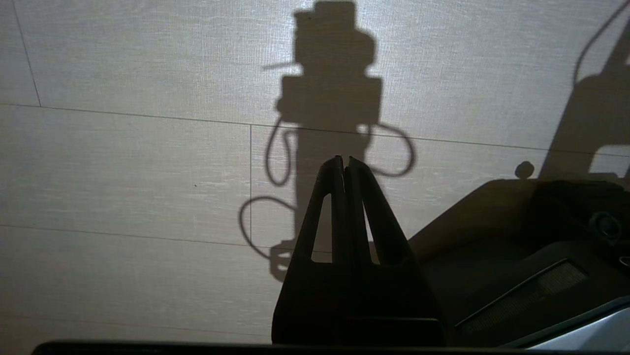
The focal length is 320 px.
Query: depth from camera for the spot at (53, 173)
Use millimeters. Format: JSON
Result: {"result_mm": 472}
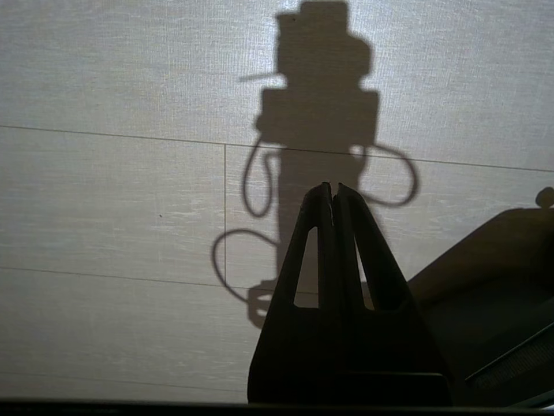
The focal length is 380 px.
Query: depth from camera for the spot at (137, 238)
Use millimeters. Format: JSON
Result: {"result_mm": 496}
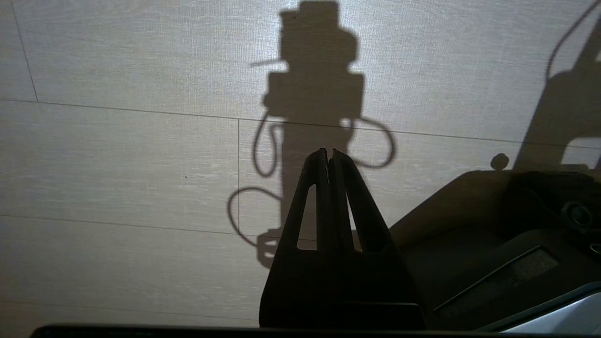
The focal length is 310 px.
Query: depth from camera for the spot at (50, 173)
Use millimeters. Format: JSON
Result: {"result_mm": 478}
